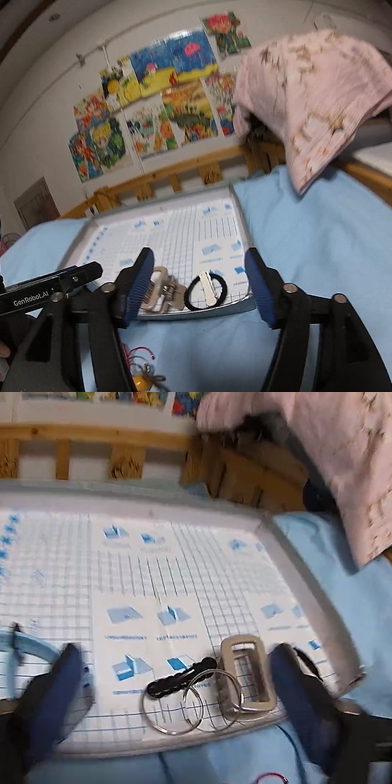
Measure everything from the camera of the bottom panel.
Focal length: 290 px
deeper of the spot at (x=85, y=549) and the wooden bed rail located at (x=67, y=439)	the wooden bed rail located at (x=67, y=439)
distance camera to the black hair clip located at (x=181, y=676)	205 mm
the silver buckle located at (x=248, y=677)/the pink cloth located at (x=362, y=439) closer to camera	the silver buckle
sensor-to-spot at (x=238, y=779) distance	158 mm
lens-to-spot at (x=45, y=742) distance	69 mm
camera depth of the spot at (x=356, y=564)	343 mm
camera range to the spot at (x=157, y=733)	176 mm
